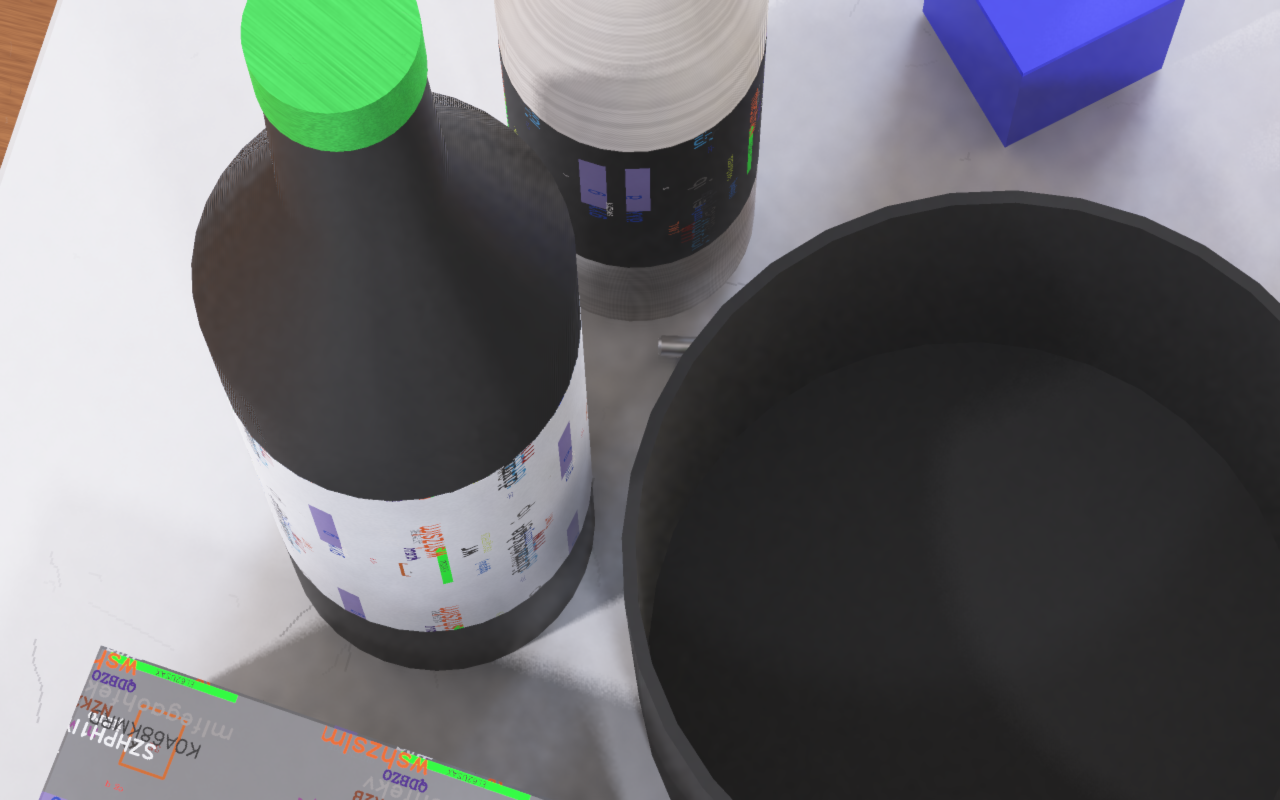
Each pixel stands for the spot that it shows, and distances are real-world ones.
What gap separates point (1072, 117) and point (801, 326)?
11.5cm

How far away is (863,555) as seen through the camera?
2.825 feet

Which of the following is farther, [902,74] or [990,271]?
[902,74]

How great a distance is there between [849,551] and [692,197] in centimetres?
10.6

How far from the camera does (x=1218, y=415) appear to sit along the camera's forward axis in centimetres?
85.1

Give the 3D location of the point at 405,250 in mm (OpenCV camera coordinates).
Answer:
(-43, -27, 640)

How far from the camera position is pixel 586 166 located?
78.8cm

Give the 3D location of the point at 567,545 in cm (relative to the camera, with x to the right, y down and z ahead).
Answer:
(-1.7, 3.4, 81.6)

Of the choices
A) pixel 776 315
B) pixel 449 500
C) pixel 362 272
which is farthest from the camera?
pixel 776 315

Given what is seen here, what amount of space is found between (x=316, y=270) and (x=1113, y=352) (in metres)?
0.279

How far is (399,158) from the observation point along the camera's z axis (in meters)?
0.607

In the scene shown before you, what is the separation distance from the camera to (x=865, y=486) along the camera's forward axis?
2.842 ft

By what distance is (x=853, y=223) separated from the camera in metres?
0.790

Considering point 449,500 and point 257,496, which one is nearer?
point 449,500

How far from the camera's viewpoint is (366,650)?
0.856 metres

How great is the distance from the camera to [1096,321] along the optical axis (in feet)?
2.782

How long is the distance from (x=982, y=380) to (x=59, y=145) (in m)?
0.243
